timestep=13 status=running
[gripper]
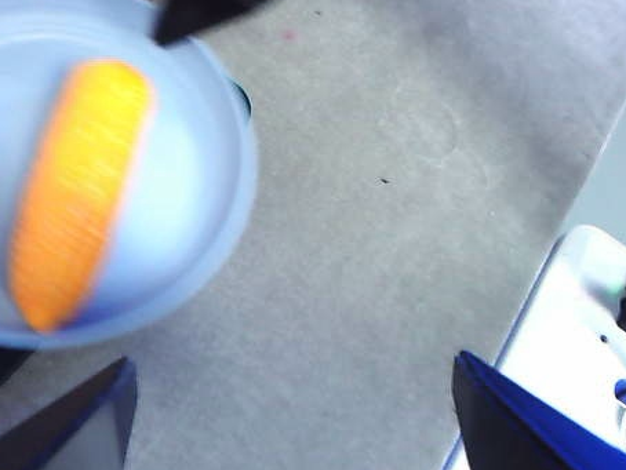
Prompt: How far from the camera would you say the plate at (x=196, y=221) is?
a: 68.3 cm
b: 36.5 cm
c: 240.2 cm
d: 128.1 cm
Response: b

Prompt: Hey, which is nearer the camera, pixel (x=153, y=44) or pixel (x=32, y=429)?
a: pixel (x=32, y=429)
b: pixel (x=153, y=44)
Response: a

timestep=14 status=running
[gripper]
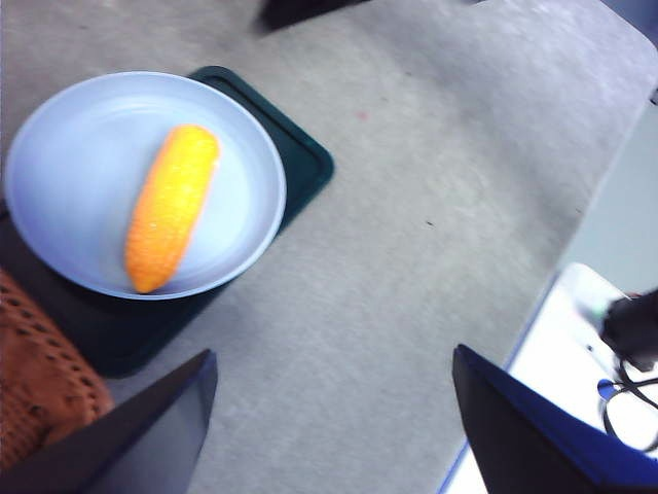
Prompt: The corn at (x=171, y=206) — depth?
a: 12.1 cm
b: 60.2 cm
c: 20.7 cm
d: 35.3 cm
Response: d

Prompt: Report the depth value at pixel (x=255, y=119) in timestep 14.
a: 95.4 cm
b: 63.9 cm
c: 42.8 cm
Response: c

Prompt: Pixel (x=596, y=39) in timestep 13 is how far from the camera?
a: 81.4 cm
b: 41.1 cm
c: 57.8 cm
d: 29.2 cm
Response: c

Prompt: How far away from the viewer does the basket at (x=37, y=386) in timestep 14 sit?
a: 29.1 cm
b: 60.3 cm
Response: a

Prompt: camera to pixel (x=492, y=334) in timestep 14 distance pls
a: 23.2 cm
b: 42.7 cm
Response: b

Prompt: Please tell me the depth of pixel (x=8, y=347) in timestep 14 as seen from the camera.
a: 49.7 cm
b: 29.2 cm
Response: b

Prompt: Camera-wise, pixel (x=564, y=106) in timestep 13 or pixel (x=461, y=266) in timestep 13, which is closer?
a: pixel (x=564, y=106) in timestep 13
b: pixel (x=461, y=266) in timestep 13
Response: b

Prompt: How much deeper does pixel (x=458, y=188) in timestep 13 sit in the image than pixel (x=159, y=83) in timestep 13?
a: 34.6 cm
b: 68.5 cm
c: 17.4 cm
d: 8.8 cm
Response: d

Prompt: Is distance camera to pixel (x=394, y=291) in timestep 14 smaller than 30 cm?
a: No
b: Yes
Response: a

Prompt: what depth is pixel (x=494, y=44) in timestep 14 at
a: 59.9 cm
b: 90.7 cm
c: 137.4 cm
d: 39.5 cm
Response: a

